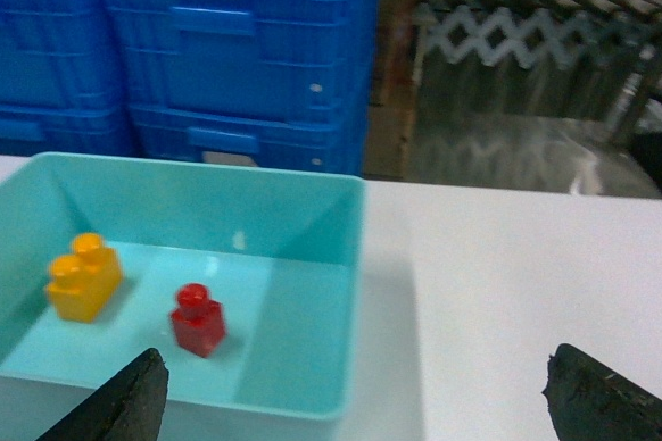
How far would the fingers have to move in a straight line to touch the small glossy red plastic block @ (197,321)? 271 mm
